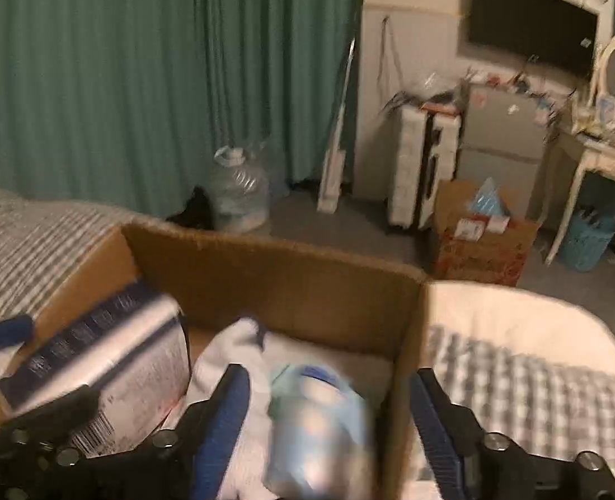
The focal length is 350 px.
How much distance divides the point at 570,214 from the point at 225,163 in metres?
1.65

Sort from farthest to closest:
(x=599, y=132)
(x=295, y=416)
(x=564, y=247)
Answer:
(x=564, y=247)
(x=599, y=132)
(x=295, y=416)

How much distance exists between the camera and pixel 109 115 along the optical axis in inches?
47.99

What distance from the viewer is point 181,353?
0.570 ft

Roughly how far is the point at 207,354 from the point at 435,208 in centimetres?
147.4

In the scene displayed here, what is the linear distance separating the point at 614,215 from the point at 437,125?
1.22 m

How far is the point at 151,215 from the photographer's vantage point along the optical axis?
162.8 cm

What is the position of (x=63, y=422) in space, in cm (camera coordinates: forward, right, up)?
(9.3, -9.2, -6.0)

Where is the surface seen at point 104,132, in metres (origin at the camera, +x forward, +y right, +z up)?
(1.214, -0.853, 0.507)

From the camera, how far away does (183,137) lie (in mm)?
1782

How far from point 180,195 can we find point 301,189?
75.6 cm

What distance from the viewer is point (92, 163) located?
3.887 ft

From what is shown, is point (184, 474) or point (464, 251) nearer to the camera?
point (184, 474)

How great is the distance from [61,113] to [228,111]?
3.755 ft

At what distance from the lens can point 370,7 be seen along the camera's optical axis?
58.56 inches

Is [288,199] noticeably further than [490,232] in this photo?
Yes

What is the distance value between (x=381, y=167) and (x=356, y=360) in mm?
1818

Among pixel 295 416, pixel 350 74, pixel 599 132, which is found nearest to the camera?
pixel 295 416

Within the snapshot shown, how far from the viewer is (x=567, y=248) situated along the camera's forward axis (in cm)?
143.0

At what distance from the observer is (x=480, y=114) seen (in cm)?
128.8

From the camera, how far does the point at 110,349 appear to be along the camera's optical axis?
0.456ft

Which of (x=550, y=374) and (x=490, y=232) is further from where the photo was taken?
(x=490, y=232)

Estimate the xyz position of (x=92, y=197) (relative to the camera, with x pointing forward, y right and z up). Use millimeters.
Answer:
(1217, -888, 235)
